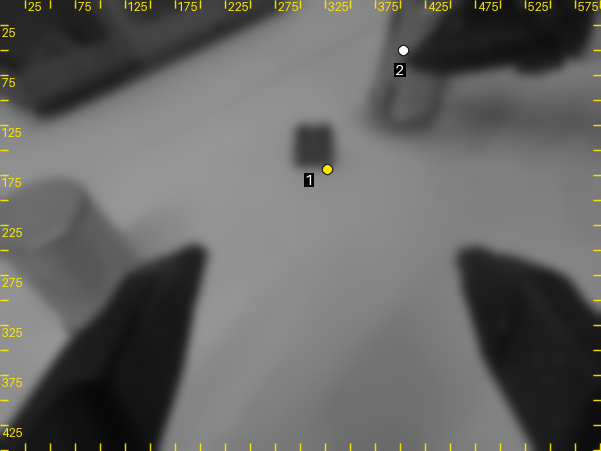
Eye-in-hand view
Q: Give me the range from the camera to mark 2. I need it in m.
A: 0.269 m.
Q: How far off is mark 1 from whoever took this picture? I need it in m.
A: 0.298 m.
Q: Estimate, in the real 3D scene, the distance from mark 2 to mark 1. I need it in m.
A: 0.101 m.
